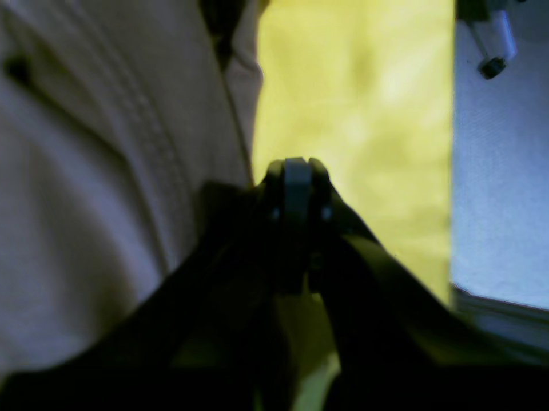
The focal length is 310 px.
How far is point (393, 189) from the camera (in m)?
0.13
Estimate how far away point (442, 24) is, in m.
0.15
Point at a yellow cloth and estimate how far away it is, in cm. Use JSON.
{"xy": [353, 113], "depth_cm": 13.4}
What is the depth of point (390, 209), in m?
0.13
